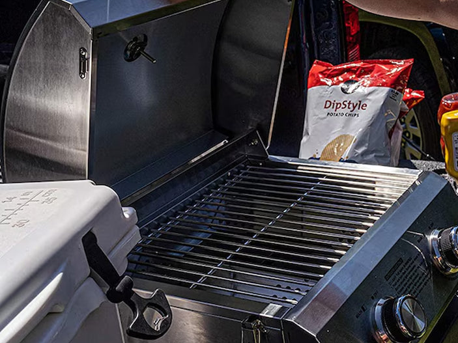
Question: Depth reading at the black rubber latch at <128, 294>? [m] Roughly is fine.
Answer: 1.3 metres

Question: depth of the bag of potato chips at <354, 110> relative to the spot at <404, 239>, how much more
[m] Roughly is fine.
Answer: 0.5 metres

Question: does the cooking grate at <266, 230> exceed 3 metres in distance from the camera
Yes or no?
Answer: no

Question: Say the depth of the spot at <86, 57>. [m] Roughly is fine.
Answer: 1.5 metres

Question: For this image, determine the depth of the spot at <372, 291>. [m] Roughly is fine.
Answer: 1.5 metres

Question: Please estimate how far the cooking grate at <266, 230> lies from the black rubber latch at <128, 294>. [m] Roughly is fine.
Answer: 0.4 metres

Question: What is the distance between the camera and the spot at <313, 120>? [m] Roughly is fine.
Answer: 2.1 metres

